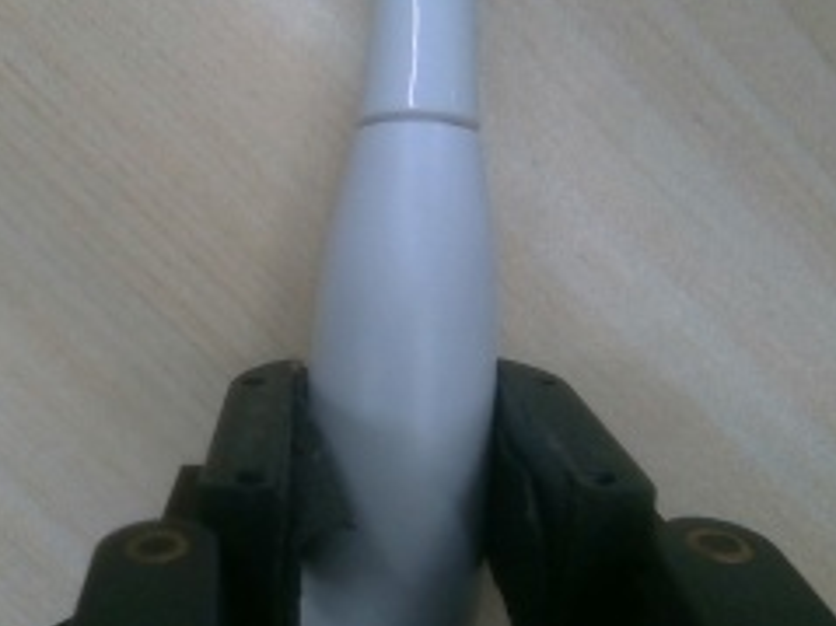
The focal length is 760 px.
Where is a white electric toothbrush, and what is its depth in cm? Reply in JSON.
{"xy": [411, 302], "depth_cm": 8.4}
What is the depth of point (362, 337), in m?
0.086
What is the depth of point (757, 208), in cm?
11.0
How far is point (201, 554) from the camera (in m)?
0.070
